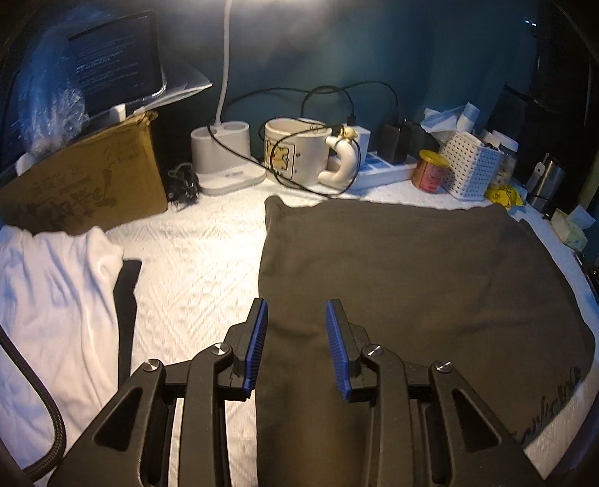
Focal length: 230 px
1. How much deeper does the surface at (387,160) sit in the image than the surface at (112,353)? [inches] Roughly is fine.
9 inches.
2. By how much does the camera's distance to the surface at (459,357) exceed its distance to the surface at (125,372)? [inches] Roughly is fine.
Looks like 1 inch.
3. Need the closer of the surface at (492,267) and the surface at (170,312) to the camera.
The surface at (170,312) is closest.
